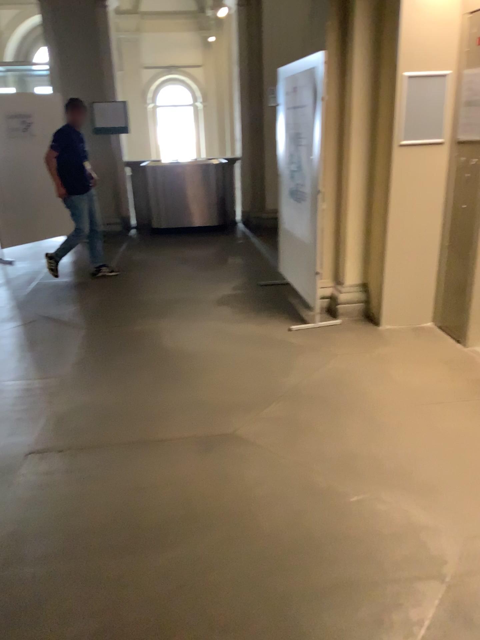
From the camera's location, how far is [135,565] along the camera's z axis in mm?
1959

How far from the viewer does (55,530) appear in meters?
2.14

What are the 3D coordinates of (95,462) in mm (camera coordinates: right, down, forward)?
(-703, 695, 2555)

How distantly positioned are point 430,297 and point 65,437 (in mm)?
2781

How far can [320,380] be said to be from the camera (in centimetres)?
331

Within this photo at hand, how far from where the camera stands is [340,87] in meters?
3.93

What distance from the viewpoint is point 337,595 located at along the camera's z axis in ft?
5.93

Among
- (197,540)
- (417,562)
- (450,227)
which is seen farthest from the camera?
(450,227)

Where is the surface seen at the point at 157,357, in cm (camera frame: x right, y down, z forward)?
(-58, 27, 370)

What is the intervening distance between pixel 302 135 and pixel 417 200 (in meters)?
1.12

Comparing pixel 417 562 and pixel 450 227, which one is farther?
pixel 450 227

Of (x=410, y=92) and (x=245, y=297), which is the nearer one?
(x=410, y=92)

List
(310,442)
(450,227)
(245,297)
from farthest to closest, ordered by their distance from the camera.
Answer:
(245,297) → (450,227) → (310,442)

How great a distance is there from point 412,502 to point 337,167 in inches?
107

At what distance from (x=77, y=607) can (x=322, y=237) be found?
323 centimetres

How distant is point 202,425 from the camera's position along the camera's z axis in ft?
9.34

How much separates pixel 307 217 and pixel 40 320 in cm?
240

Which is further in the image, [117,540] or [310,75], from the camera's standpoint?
[310,75]

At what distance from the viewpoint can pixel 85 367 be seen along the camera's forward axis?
3.58 meters

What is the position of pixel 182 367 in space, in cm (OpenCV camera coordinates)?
(-39, 33, 353)

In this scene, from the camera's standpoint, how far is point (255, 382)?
330cm

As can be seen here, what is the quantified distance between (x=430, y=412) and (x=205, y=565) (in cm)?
154

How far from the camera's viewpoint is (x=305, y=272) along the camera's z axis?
4578mm
